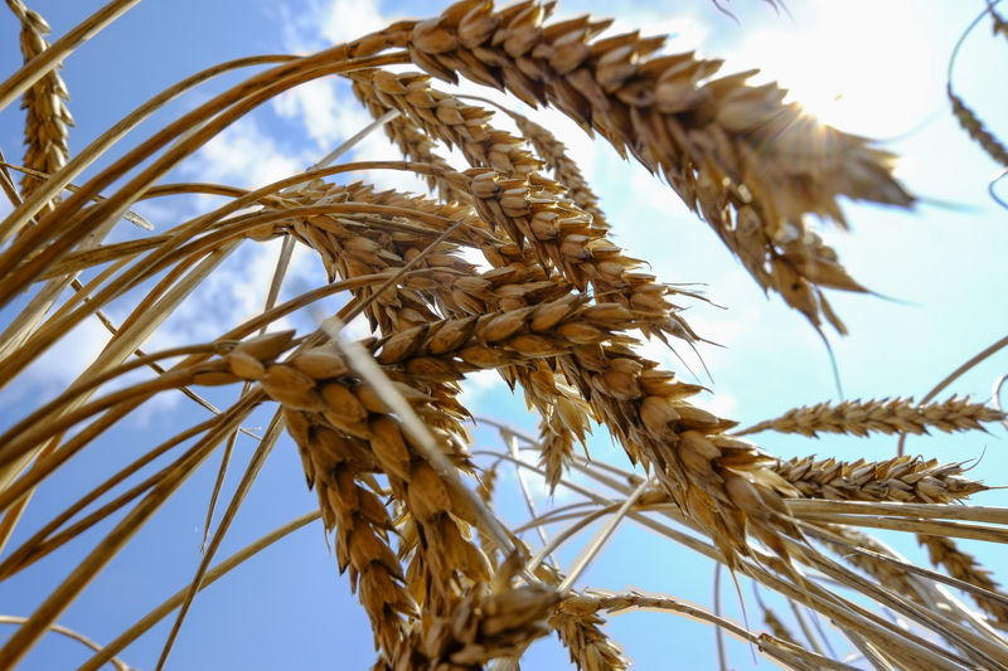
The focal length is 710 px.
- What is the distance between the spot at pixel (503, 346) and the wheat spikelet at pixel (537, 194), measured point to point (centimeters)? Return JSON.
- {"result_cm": 5.3}
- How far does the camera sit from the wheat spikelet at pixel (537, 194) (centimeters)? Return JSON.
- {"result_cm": 16.6}
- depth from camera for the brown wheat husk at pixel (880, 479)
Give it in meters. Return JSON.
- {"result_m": 0.212}
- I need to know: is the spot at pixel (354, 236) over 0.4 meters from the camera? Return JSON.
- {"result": false}
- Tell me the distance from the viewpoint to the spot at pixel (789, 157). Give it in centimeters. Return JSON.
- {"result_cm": 8.9}
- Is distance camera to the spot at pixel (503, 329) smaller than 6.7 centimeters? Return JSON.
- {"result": false}
